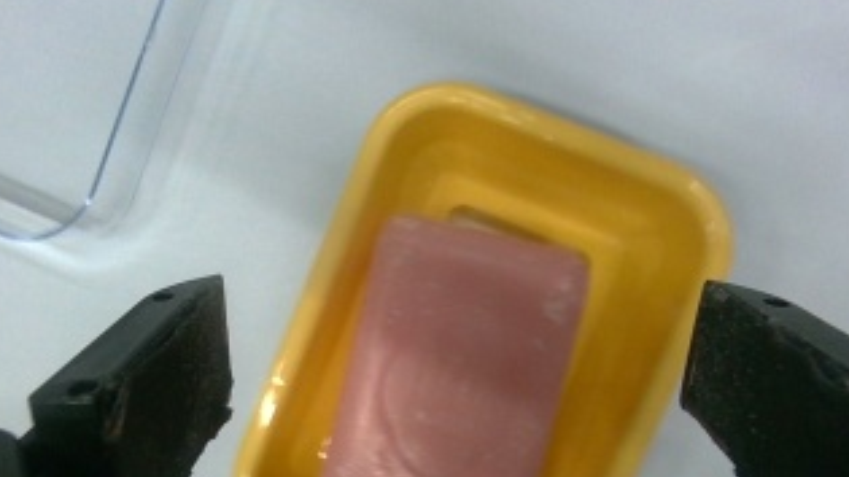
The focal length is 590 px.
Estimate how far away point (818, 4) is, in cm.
16.5
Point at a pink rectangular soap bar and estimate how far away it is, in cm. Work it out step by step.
Pixel: (456, 381)
Opposite edges: (349, 355), (558, 408)
Span in pixels = √((558 - 349)² + (408 - 355)²) = 216 px
Actual span ≈ 5.1 cm
Depth = focal length · actual span / span in pixels = 590 · 5.1 / 216 = 13.9 cm
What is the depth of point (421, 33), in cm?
17.8
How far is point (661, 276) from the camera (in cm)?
15.0
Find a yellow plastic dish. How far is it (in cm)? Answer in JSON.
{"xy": [650, 233], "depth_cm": 15.3}
